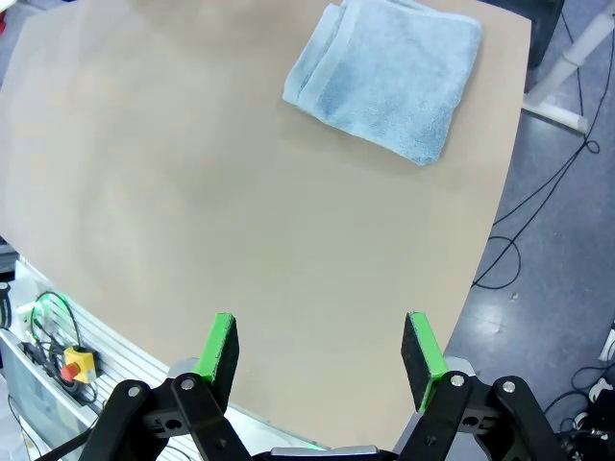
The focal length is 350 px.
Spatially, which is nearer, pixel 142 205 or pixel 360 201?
pixel 360 201

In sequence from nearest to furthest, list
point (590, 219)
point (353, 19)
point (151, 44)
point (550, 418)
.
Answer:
point (353, 19), point (151, 44), point (590, 219), point (550, 418)

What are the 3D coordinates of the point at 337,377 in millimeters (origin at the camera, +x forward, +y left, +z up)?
(402, -34, -168)

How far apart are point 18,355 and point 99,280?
0.710 m

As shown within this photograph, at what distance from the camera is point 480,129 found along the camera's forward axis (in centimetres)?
33.5

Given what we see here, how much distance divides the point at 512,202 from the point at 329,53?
1.034 m

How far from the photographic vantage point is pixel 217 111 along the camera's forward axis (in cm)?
42.4

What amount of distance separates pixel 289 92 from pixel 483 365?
1.239 meters

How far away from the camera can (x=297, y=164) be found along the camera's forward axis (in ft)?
1.304

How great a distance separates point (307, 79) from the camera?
0.363 m

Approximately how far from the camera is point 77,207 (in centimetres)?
52.2

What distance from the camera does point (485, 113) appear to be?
0.332m

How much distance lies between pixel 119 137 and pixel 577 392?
1723mm

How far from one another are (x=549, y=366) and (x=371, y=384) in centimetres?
116.3

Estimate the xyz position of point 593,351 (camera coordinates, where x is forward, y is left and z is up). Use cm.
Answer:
(101.9, -115.0, -45.4)

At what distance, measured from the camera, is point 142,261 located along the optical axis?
0.478 meters

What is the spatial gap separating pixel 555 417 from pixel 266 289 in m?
1.451

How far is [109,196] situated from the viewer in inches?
19.41

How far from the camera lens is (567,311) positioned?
3.466 feet

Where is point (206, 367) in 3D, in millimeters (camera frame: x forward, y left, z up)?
(114, 37, -45)

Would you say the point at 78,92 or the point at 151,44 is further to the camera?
the point at 78,92

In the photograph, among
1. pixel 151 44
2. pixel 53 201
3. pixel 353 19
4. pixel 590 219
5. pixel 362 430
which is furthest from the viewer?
pixel 590 219
